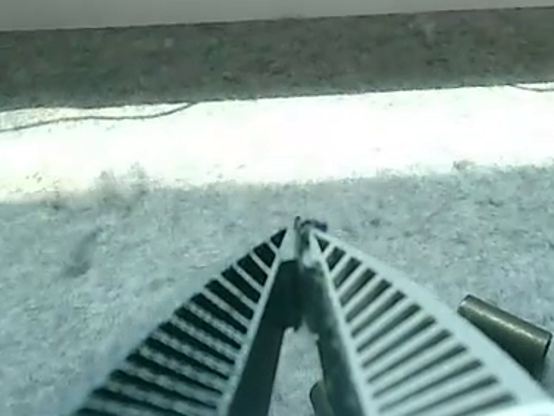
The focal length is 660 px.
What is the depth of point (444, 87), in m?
0.41
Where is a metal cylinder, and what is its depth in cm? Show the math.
Location: (525, 340)
Endpoints: (472, 295), (545, 357)
Size in the image = sqrt((545 - 472)^2 + (357 - 295)^2) = 96 px
Real size: about 3.4 cm
Depth = focal length * real size / size in the image = 660 * 3.4 / 96 = 23.4 cm
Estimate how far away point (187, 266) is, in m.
0.29
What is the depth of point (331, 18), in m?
0.48
